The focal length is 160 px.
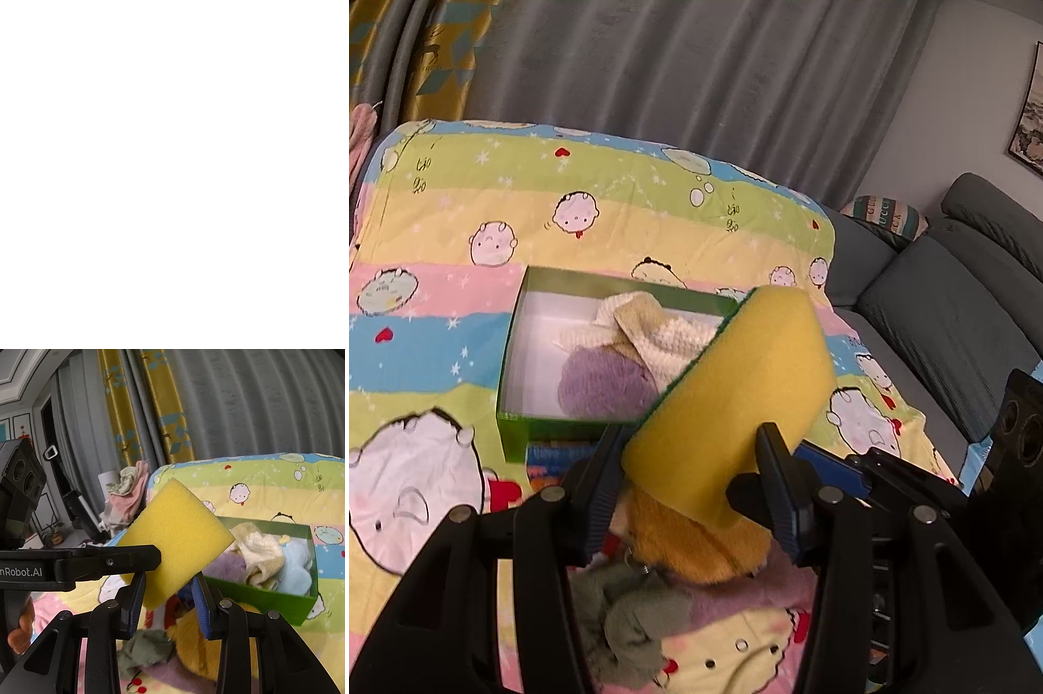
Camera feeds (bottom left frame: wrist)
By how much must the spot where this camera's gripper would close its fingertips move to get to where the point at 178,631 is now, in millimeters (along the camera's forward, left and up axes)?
(44, -10, -92)

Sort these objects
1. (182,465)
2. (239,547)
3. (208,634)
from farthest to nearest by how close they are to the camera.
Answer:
(182,465) > (239,547) > (208,634)

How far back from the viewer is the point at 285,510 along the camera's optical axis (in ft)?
1.433

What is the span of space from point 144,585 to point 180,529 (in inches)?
1.81

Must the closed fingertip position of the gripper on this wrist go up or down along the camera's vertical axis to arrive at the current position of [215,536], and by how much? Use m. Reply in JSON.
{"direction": "up", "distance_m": 0.034}

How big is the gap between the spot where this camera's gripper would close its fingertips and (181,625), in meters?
0.101

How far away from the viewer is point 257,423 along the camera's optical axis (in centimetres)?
71.1

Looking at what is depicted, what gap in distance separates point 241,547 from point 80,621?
286mm

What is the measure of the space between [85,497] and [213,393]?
61.04 inches

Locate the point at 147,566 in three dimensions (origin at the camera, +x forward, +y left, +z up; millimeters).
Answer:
(108, 17, -30)

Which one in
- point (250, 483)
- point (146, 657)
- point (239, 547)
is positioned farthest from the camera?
point (250, 483)

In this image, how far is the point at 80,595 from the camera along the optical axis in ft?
1.090

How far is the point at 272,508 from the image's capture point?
0.462 m

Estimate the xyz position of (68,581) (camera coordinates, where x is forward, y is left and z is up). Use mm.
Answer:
(58, 45, -26)

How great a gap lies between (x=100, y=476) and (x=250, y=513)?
3.477 ft

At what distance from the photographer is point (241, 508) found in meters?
0.511

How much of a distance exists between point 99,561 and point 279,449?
3.349 ft

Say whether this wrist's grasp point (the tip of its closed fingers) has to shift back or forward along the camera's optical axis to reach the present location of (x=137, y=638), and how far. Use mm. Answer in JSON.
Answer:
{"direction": "forward", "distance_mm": 33}

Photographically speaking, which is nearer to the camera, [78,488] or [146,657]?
[146,657]

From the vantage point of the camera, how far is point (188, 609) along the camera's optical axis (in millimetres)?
238

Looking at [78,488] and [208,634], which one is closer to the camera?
[208,634]

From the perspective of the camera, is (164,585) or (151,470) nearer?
(164,585)

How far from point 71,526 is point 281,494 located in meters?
2.675

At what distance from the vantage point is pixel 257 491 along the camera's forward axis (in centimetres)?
48.3

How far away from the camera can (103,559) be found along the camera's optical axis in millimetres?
85

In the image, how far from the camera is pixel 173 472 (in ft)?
2.217

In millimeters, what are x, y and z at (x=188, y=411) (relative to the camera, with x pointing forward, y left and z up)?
(874, -108, 700)
